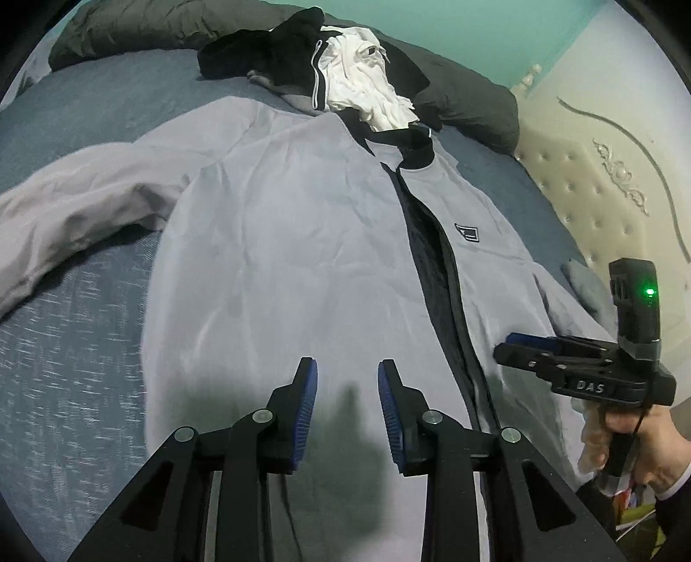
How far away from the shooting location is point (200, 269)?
0.14 m

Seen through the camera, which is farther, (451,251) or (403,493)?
(451,251)

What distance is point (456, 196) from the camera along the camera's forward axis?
1.308 ft

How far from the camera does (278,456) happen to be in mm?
64

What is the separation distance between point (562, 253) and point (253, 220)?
2.964 feet

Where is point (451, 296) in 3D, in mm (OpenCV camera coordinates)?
(111, 0, 270)

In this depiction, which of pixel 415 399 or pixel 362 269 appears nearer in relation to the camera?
pixel 415 399

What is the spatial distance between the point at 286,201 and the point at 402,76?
0.78 metres

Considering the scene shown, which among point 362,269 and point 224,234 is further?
point 362,269

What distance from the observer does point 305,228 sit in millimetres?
214

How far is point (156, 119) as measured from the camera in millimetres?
227

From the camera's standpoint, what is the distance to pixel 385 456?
151mm

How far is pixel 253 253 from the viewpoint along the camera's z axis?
176mm

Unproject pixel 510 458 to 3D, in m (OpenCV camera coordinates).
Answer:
(0.045, 0.045, 0.053)

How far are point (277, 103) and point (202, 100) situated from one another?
0.425 ft

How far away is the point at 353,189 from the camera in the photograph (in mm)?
276

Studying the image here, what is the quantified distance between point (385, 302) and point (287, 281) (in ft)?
0.27

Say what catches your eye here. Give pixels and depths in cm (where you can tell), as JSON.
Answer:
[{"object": "dark quilt", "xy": [467, 113], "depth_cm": 74.3}, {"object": "padded cream headboard", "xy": [605, 195]}, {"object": "light grey zip jacket", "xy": [302, 242], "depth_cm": 20.5}, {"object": "blue sheet", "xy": [65, 346]}]
